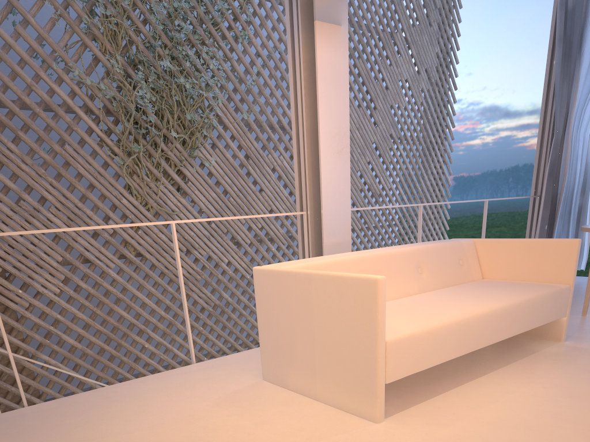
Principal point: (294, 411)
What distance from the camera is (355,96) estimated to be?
155 inches

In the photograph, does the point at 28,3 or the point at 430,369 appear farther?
the point at 28,3

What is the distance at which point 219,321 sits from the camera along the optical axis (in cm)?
354

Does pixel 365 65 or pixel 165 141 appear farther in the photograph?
pixel 365 65

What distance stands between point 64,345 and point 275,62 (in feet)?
9.09

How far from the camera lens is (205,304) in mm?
3356

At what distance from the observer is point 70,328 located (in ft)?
9.22

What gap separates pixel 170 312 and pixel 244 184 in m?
1.70

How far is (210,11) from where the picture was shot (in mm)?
2897

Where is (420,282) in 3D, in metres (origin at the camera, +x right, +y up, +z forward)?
(0.43, 0.45, 1.63)

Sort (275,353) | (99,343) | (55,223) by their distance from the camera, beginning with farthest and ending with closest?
(99,343)
(55,223)
(275,353)

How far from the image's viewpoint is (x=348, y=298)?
1.11 m

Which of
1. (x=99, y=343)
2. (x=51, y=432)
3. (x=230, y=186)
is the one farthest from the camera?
(x=230, y=186)

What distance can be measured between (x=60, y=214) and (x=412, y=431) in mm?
2410

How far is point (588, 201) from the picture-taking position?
271cm

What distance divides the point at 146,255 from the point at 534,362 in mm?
2385

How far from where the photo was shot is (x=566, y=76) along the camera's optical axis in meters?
2.53

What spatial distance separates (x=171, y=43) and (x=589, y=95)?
236cm

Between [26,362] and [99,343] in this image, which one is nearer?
[26,362]

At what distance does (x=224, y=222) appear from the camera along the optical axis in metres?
3.31

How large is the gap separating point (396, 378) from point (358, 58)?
389 centimetres

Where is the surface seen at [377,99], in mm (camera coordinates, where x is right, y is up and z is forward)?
(708, 2693, 4086)

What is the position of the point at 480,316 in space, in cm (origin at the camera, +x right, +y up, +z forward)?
(51, 26, 131)
